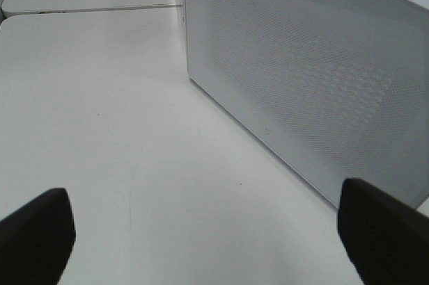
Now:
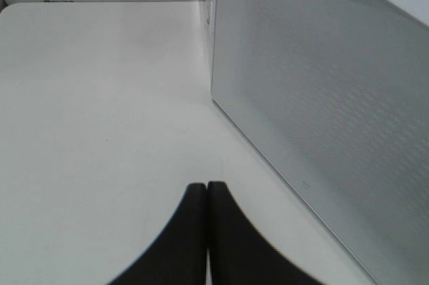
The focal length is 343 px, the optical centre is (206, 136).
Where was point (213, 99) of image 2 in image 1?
[189, 77]
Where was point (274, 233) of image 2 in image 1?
[244, 175]
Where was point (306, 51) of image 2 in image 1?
[251, 9]
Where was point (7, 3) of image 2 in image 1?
[6, 16]
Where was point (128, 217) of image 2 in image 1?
[119, 170]
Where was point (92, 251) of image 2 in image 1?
[89, 197]
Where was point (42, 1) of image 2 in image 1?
[38, 12]
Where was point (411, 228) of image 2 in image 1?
[342, 136]
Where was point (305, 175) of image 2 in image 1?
[266, 123]
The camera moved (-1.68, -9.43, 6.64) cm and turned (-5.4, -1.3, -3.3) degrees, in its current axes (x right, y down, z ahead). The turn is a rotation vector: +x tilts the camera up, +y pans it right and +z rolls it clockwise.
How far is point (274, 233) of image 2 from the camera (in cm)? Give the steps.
Match in image 1: (244, 175)
Lens distortion: small
With the camera's turn undone = (244, 175) rotated by (5.4, 1.3, 3.3) degrees = (250, 145)
Disparity in y = 145 - 233 = -88 px
Pixels from centre = 145 - 136 = 9 px
Depth = (focal length · move down - pixels from centre · move ahead) / disparity = (343 · (-9.43) - 9 · 6.64) / (-88) = (-3234.49 - 59.76) / (-88) = -3294.25 / (-88) = 37.4 cm
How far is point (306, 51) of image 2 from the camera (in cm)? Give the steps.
Match in image 1: (251, 9)
Lens distortion: small
With the camera's turn undone = (251, 9) rotated by (5.4, 1.3, 3.3) degrees = (269, -27)
Disparity in y = -27 - 51 = -78 px
Pixels from centre = -27 - 136 = -163 px
Depth = (focal length · move down - pixels from centre · move ahead) / disparity = (343 · (-9.43) - (-163) · 6.64) / (-78) = (-3234.49 - (-1082.32)) / (-78) = -2152.17 / (-78) = 27.6 cm
